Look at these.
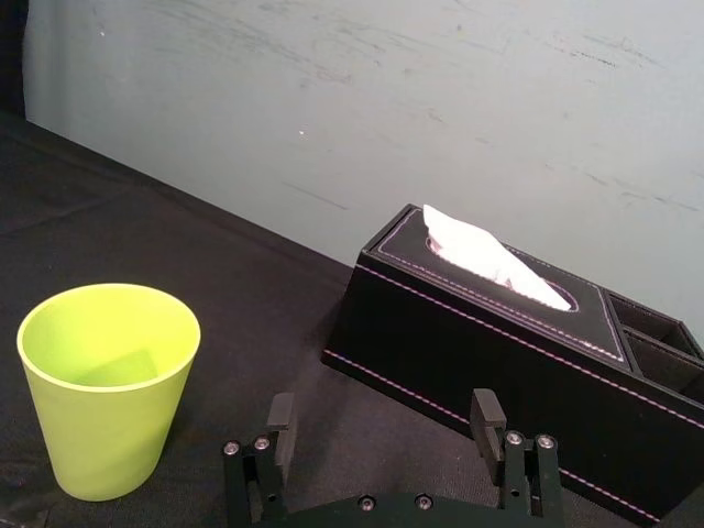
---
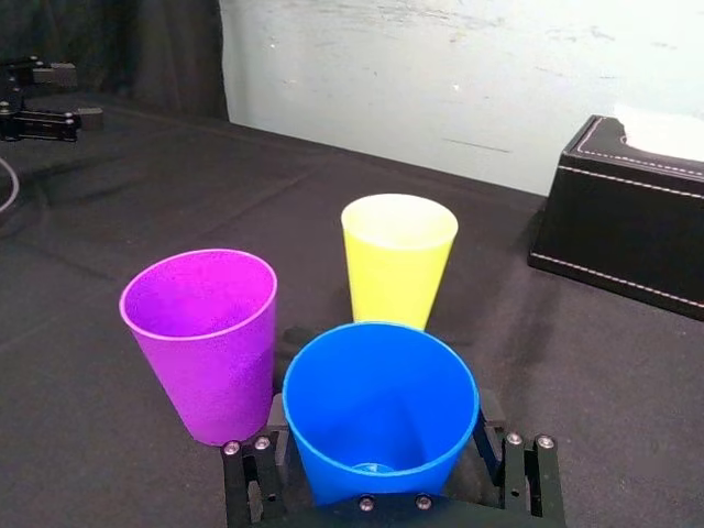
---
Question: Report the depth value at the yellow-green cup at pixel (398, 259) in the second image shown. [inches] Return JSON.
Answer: {"answer_in": 8.5}

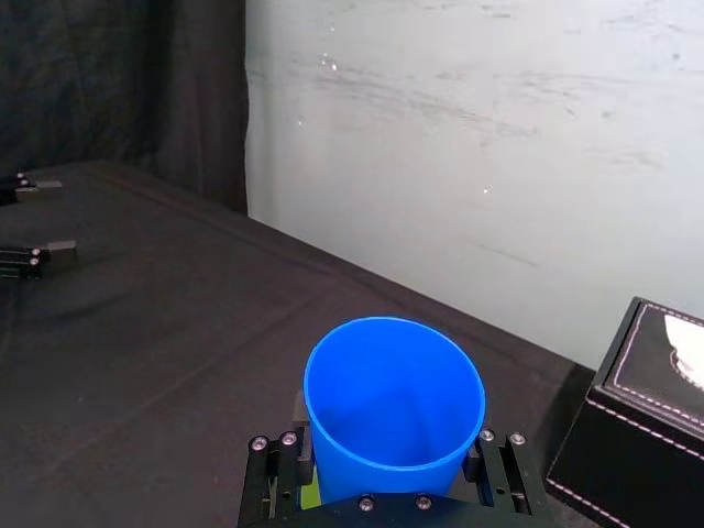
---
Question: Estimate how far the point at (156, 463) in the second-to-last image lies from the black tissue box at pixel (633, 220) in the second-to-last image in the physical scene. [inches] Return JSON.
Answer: {"answer_in": 12.7}

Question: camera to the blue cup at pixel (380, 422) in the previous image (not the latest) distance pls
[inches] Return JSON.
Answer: {"answer_in": 7.4}

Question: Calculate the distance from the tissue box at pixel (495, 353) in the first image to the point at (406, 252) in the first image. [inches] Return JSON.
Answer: {"answer_in": 3.3}

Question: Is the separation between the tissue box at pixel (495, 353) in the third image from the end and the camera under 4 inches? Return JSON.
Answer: {"answer": false}

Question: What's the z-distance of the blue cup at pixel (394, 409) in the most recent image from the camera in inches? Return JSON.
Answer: {"answer_in": 7.2}

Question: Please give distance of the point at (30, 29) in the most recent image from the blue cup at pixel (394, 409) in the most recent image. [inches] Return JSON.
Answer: {"answer_in": 30.7}

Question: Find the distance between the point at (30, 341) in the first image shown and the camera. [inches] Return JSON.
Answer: {"answer_in": 6.3}

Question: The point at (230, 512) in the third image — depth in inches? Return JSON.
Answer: {"answer_in": 10.2}

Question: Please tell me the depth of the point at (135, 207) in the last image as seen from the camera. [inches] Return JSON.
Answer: {"answer_in": 24.6}

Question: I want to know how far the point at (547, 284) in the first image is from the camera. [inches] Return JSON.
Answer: {"answer_in": 12.4}

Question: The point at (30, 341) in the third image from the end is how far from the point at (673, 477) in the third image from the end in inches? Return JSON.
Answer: {"answer_in": 13.2}

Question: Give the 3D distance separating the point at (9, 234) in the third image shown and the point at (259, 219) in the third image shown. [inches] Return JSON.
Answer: {"answer_in": 22.2}

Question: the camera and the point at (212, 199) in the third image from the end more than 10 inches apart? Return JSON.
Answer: {"answer": true}

